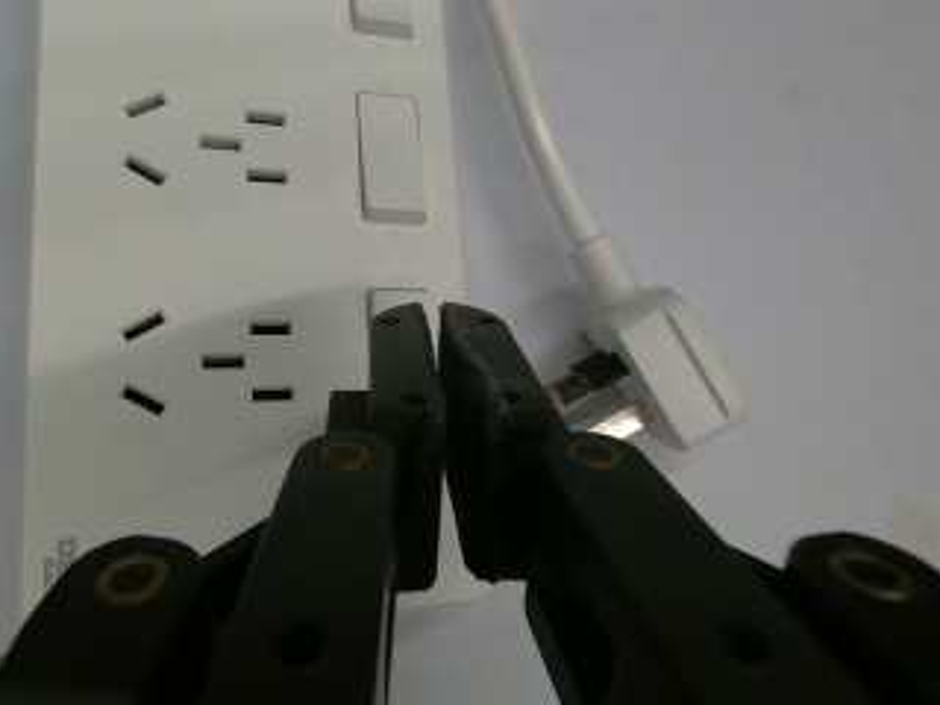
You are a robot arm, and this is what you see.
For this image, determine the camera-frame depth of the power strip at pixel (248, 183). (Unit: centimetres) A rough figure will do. I'd say 13 centimetres.
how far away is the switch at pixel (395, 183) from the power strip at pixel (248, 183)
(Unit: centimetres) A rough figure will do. Close to 3 centimetres.
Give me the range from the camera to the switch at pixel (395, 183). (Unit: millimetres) About 134 millimetres.
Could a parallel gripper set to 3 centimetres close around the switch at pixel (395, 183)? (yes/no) yes
